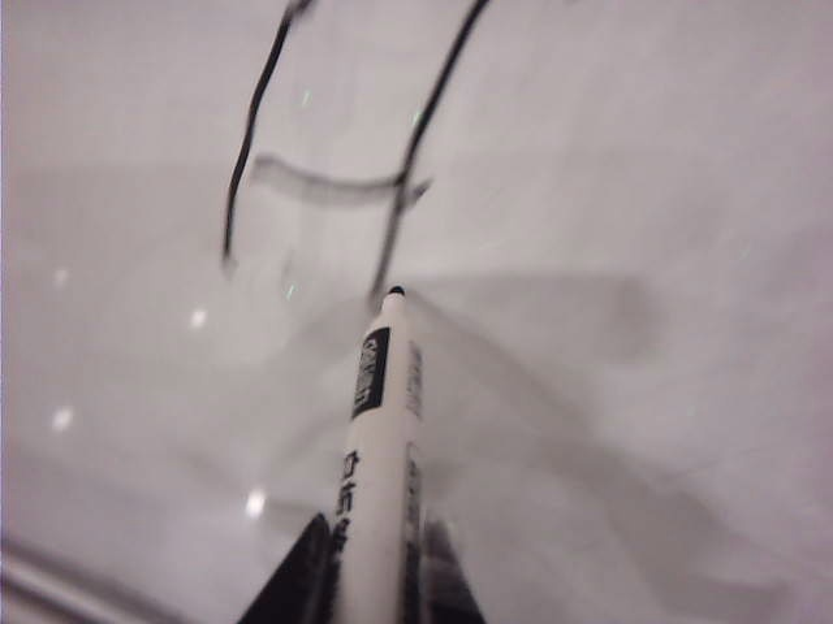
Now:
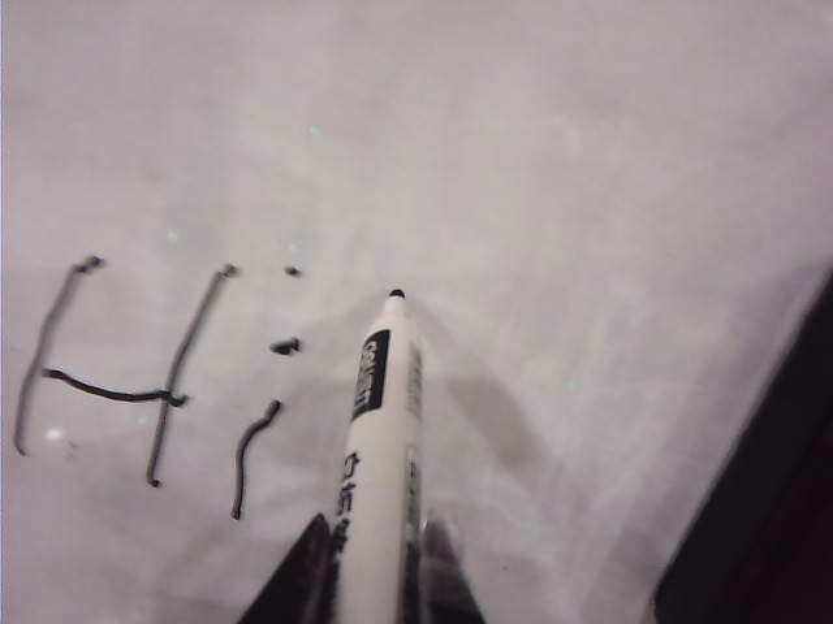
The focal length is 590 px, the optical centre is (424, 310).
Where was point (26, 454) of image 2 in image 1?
[233, 275]
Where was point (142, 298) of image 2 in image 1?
[363, 66]
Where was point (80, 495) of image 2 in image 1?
[292, 320]
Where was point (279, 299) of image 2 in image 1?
[545, 48]
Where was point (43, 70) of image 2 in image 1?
out of view
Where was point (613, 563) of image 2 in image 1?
out of view
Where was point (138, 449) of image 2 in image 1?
[357, 264]
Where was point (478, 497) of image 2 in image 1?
[806, 314]
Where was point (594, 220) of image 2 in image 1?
out of view
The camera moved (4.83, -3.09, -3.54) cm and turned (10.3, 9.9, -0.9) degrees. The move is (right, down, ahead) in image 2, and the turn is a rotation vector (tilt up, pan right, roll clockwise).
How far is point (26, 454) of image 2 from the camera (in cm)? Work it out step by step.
Match in image 1: (233, 275)
Lens distortion: small
Corrected for the turn = (233, 275) rotated by (-10.3, -9.9, 0.9) degrees = (111, 379)
Disparity in x = 111 − 26 = 85 px
Pixels from centre = 111 − 424 = -313 px
Depth = (focal length × move right − pixels from centre × move ahead) / disparity = (590 × 4.83 − (-313) × (-3.54)) / 85 = (2849.7 − 1108.02) / 85 = 1741.68 / 85 = 20.5 cm
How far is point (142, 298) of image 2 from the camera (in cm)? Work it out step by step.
Match in image 1: (363, 66)
Lens distortion: small
Corrected for the turn = (363, 66) rotated by (-10.3, -9.9, 0.9) degrees = (266, 176)
Disparity in x = 266 − 142 = 124 px
Pixels from centre = 266 − 424 = -158 px
Depth = (focal length × move right − pixels from centre × move ahead) / disparity = (590 × 4.83 − (-158) × (-3.54)) / 124 = (2849.7 − 559.32) / 124 = 2290.38 / 124 = 18.5 cm
